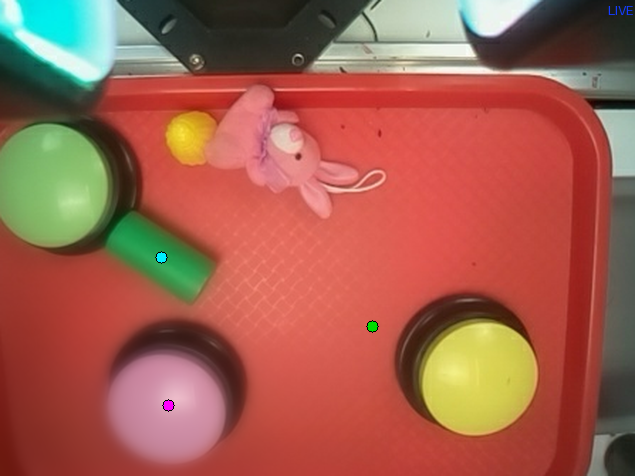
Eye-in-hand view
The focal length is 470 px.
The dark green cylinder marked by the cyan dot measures 3 centimeters across.
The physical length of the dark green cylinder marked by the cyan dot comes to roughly 6 centimeters.
